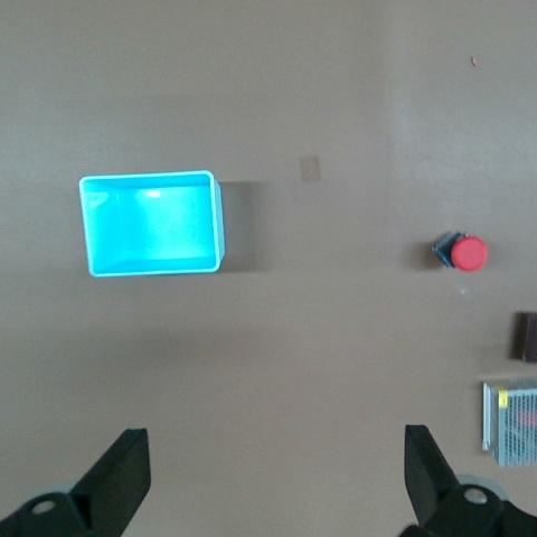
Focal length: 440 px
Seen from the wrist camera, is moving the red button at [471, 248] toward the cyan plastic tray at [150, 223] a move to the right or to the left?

left

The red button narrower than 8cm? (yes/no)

yes

